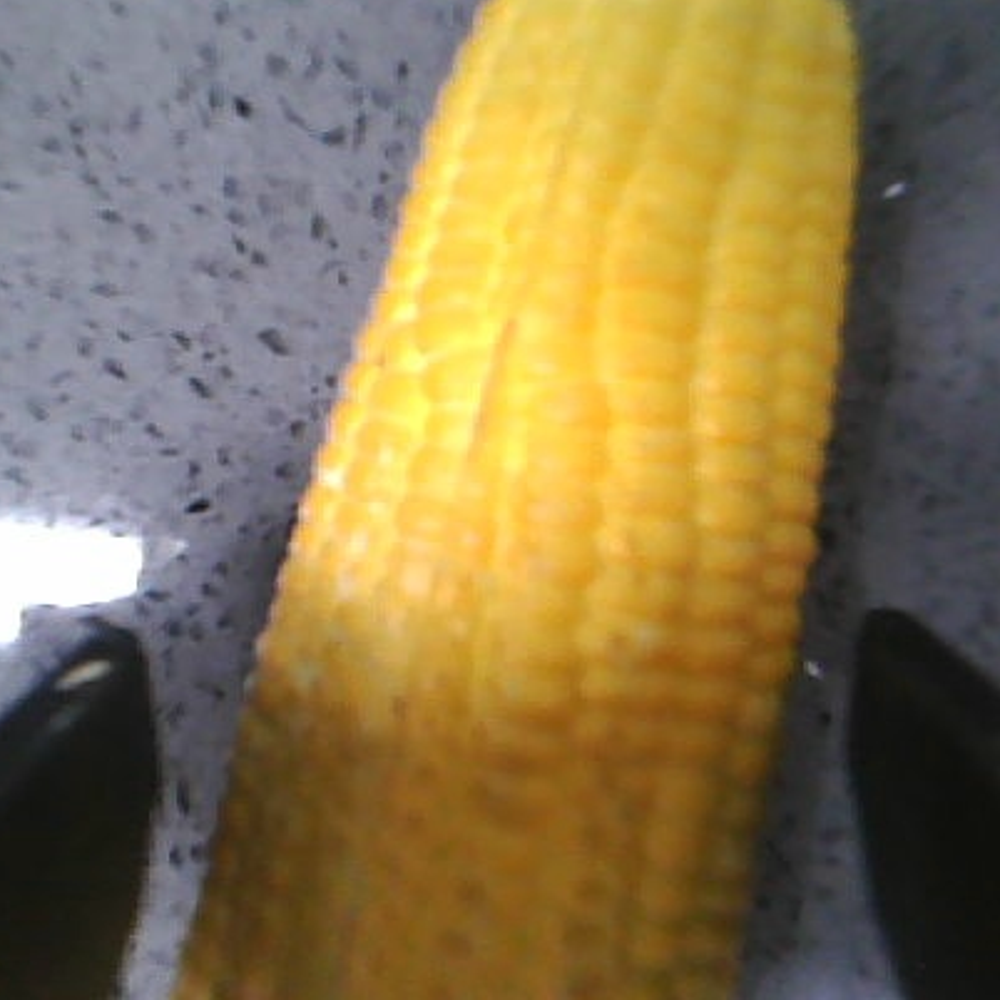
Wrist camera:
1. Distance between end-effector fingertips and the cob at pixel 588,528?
2.8 centimeters.
